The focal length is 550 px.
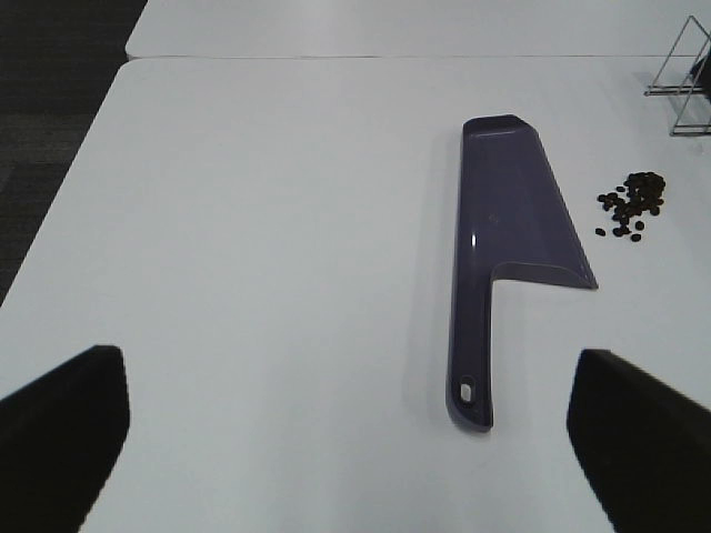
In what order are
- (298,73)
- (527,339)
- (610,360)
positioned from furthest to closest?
(298,73), (527,339), (610,360)

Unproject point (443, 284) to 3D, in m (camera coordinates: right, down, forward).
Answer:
(0.076, 0.036, 0.462)

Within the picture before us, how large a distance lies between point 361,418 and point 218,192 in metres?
0.26

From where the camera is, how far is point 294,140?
583mm

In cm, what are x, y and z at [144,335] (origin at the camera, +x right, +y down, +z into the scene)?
(-16.3, 7.3, 43.2)

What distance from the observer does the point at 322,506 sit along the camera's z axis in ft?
1.15

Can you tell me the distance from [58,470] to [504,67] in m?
0.67

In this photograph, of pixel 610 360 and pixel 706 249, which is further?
pixel 706 249

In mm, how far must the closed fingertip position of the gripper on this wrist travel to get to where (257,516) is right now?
274

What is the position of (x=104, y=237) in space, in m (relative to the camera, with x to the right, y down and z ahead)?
(-0.224, -0.005, 0.498)

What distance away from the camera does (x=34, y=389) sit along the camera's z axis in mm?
94

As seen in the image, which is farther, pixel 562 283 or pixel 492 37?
pixel 492 37

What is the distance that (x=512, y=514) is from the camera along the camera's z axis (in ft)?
1.14

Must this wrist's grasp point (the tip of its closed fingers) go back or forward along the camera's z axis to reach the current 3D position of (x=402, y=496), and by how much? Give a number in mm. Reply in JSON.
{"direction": "forward", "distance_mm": 234}

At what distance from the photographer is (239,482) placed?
361 millimetres

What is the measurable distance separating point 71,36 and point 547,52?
83.42 inches

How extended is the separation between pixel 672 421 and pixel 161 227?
47.5cm

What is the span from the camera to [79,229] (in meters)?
0.51

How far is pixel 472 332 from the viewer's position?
418 millimetres

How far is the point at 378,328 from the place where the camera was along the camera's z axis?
17.11 inches

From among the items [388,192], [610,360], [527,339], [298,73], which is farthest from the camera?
[298,73]

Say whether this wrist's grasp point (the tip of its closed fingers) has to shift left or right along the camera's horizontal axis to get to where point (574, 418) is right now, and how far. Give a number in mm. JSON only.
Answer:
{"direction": "right", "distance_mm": 49}

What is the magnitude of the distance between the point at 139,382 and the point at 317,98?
0.37 metres

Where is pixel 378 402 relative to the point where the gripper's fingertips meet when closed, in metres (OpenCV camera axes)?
(0.018, 0.084, 0.275)

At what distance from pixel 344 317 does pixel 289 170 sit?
0.603 feet

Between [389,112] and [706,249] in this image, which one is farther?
[389,112]

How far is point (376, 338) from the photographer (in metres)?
0.43
